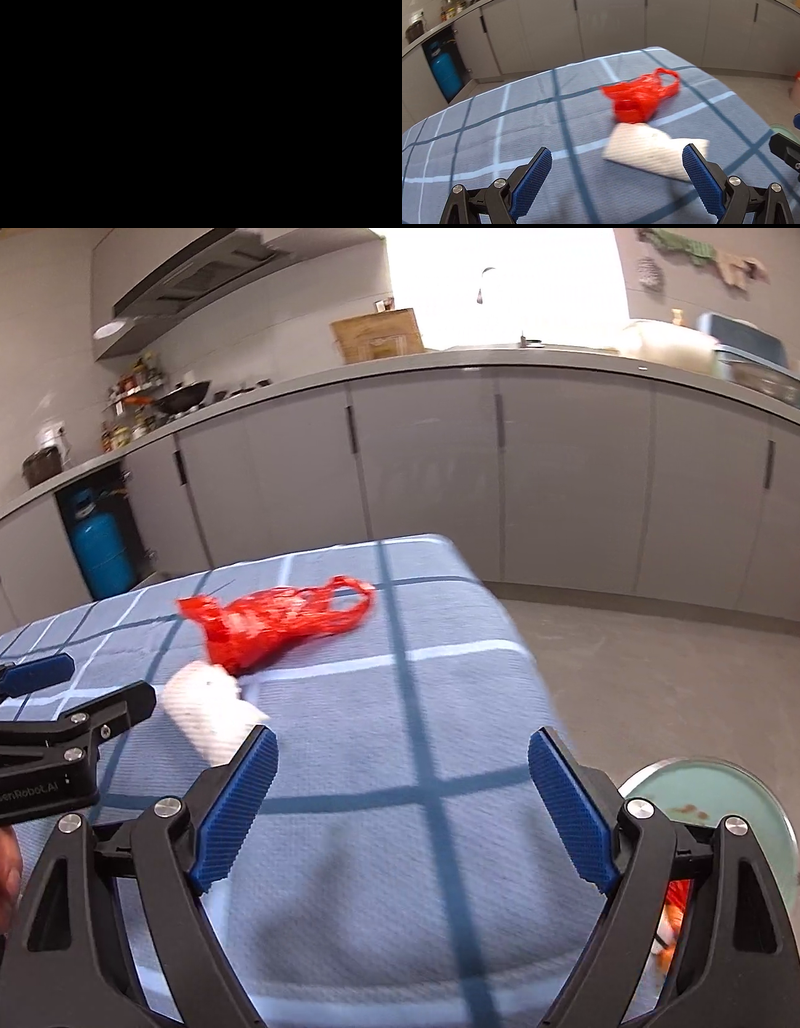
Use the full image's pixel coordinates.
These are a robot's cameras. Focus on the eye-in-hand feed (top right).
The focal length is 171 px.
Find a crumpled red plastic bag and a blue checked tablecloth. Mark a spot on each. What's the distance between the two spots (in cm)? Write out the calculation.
Crumpled red plastic bag: at (641, 95), depth ≈ 20.3 cm
Blue checked tablecloth: at (534, 128), depth ≈ 21.6 cm
Gap in the image plane ≈ 14.9 cm
Depth gap = 21.6 - 20.3 = 1.3 cm
Straight-line distance = sqrt(gap in the image plane^2 + depth gap^2) = sqrt(14.9^2 + 1.3^2) = 15.0 cm
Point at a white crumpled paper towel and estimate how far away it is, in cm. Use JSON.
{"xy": [650, 154], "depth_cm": 16.1}
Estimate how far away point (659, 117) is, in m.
0.227
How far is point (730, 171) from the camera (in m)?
0.151
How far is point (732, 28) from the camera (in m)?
0.910
